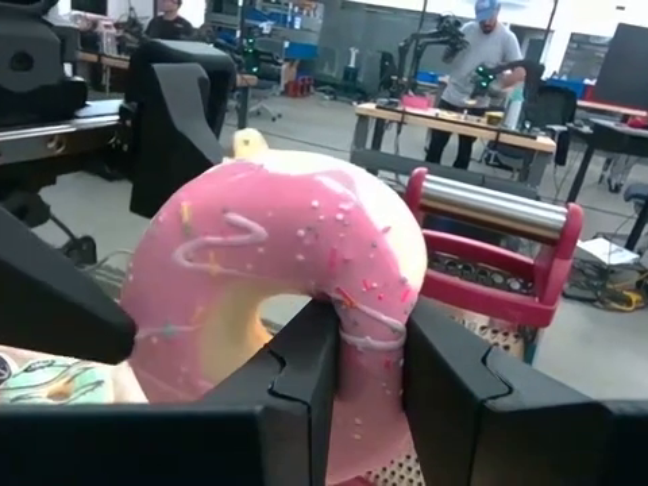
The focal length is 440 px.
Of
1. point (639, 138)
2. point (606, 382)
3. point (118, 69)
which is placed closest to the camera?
point (606, 382)

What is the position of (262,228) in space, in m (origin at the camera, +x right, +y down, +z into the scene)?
(-0.013, -0.003, 0.093)

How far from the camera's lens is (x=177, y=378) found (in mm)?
105

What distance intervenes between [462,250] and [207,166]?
0.742ft

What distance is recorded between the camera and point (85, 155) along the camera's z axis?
16.2 centimetres

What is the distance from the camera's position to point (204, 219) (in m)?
0.096

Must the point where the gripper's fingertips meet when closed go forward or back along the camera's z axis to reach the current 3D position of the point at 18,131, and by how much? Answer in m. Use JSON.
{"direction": "forward", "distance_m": 0.028}

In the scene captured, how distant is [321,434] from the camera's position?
7.5 centimetres

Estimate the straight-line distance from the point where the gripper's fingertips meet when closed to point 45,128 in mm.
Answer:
123

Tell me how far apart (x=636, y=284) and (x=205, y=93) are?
3707 millimetres

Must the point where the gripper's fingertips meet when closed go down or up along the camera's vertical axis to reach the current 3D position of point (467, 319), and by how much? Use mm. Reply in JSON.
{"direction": "down", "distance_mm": 30}

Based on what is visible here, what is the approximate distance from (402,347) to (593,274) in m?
3.516

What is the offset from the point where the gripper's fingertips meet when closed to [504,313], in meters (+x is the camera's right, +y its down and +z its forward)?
(0.097, 0.025, 0.156)

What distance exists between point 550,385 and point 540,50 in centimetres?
457.0

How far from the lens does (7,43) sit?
0.132m

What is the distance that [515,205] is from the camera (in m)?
0.275

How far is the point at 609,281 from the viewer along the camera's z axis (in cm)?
297.2

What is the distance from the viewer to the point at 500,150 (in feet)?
11.268

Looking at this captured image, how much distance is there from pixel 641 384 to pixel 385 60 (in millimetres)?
4049

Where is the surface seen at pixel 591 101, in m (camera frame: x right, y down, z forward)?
(1.796, -0.945, 2.877)

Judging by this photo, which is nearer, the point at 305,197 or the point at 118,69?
the point at 305,197

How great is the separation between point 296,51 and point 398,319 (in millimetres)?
5658

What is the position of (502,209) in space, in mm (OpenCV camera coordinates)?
(114, -21, 277)

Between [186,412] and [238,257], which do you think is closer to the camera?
[186,412]

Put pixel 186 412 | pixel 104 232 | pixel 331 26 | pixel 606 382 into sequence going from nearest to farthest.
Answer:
pixel 186 412 < pixel 606 382 < pixel 104 232 < pixel 331 26

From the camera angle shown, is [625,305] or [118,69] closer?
[625,305]

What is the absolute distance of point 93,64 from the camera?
328.6 cm
